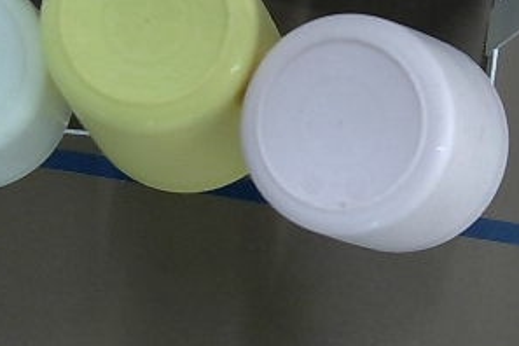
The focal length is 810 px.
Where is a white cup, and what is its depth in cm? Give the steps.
Pixel: (374, 128)
Endpoints: (340, 238), (410, 29)
Span in pixels = sqrt((410 - 340)^2 + (238 - 29)^2) = 220 px
Physical span: about 5.6 cm
Depth = focal length * physical span / span in pixels = 810 * 5.6 / 220 = 20.6 cm
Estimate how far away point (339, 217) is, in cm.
20.6
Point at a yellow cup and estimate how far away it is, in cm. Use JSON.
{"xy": [158, 23], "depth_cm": 20.6}
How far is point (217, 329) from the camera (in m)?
0.374
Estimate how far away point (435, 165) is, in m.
0.200
